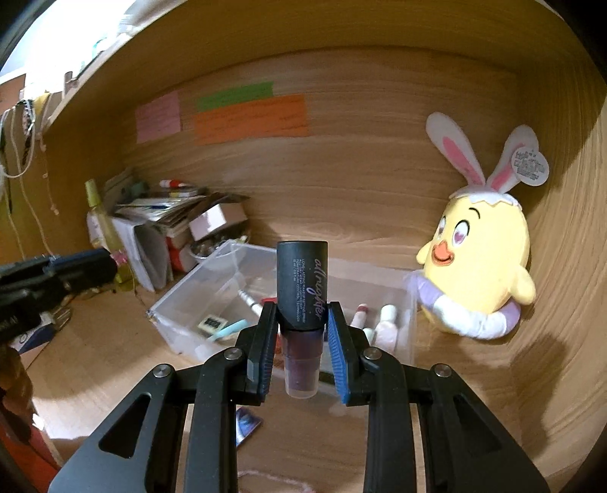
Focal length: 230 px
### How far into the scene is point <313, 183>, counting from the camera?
347 mm.

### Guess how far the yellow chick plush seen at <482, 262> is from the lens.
179 mm.

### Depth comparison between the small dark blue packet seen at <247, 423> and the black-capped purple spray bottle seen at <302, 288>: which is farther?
The small dark blue packet.

